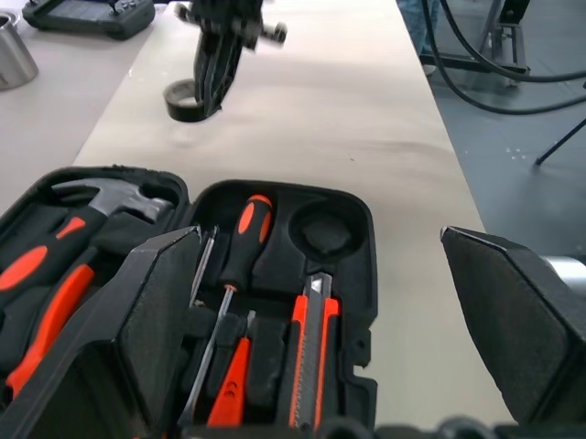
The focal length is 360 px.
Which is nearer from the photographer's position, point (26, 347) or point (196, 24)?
point (26, 347)

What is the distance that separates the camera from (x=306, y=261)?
248 mm

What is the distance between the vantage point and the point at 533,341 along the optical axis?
66mm

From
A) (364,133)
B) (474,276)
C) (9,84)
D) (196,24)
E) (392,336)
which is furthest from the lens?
(9,84)

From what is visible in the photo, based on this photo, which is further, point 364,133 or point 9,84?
point 9,84

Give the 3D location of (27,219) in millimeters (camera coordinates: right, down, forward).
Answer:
(-205, -1, 274)

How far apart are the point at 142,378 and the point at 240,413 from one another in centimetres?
14.0

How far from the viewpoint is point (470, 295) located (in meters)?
0.088

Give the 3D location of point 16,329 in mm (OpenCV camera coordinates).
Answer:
(-168, 66, 216)

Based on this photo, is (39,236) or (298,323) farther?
(39,236)

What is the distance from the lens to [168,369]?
7.6 cm

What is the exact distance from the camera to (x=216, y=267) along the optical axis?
247 millimetres

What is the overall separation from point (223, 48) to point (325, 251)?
194mm

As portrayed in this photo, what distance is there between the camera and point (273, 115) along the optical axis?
38.7 centimetres

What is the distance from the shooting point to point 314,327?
211 millimetres

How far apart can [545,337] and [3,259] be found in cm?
31.2

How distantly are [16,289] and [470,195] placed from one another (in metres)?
0.345

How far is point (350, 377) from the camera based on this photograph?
19.7cm

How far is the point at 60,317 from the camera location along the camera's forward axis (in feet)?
0.721

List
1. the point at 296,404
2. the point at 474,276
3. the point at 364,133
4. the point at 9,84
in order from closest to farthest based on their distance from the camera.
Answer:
the point at 474,276 → the point at 296,404 → the point at 364,133 → the point at 9,84

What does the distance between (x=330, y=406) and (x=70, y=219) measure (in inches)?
8.95

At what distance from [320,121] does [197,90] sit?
5.01 inches

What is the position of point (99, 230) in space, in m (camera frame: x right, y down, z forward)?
(-0.144, 0.007, 0.266)
